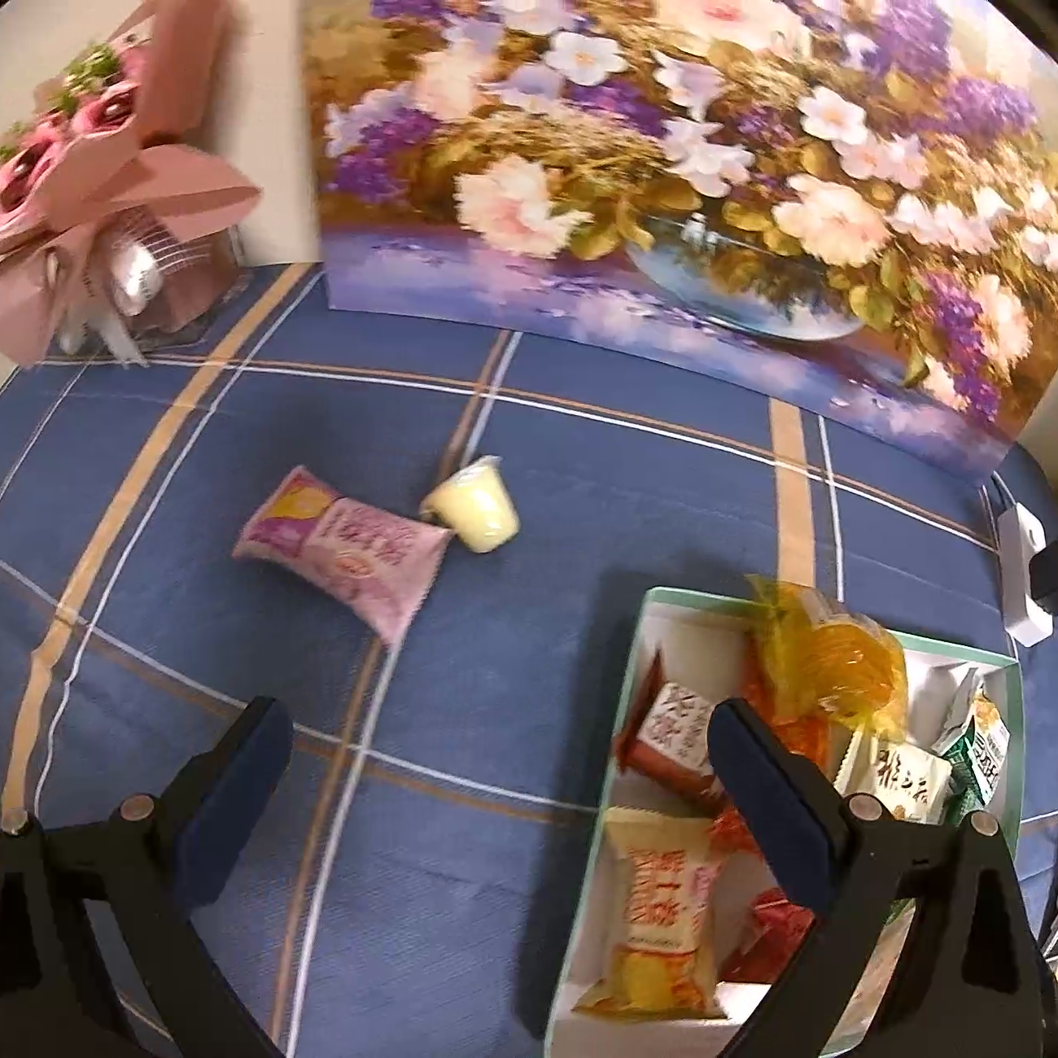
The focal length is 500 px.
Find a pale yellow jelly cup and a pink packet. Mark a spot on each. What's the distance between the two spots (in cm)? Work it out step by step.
Pale yellow jelly cup: at (469, 501), depth ≈ 23.7 cm
Pink packet: at (369, 556), depth ≈ 22.4 cm
Gap in the image plane ≈ 5.2 cm
Depth gap = 23.7 - 22.4 = 1.3 cm
Distance = √(gap in the image plane² + depth gap²) = √(5.2² + 1.3²) = 5.4 cm
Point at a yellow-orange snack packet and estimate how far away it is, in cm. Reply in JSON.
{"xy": [826, 659], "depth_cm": 17.1}
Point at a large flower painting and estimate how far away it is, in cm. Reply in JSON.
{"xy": [854, 211], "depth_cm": 18.8}
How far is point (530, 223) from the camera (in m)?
0.27
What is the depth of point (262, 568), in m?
0.26
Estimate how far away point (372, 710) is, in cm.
22.5
